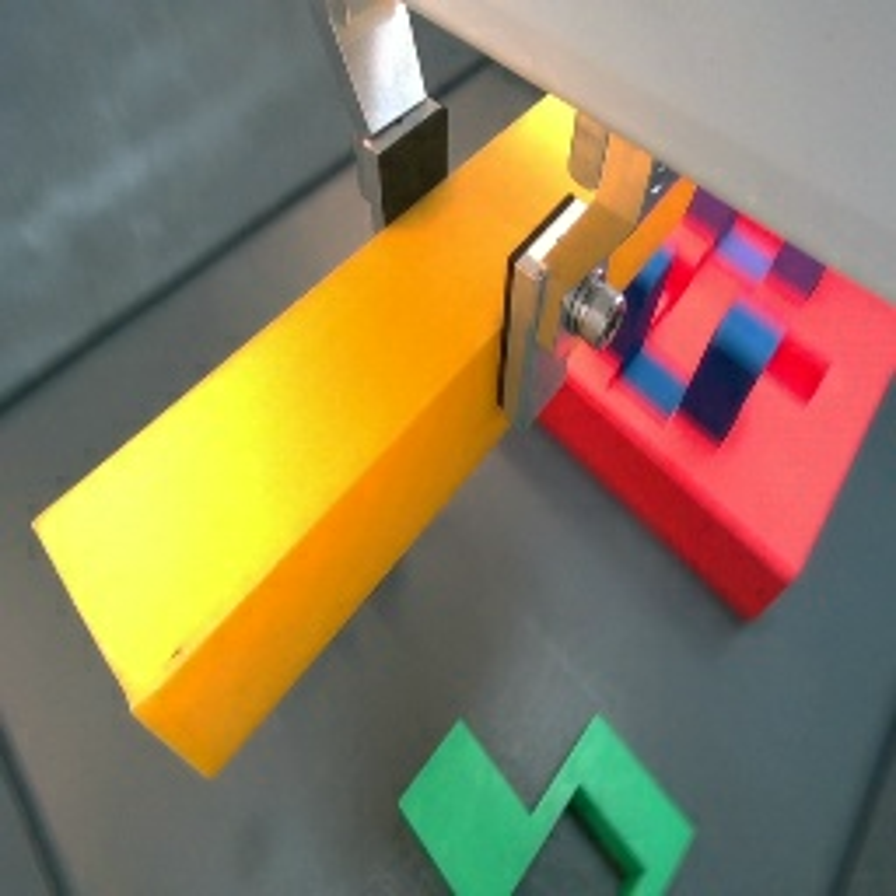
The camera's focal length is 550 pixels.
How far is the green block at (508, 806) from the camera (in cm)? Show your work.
Actual span ≈ 13.8 cm
Endpoints: (400, 806), (673, 806)
Apparent span = 673 − 400 = 273 px
Depth = focal length × actual span / apparent span = 550 × 13.8 / 273 = 27.8 cm
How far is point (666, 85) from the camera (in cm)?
6.4
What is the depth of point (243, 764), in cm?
30.5
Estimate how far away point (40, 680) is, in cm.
32.1
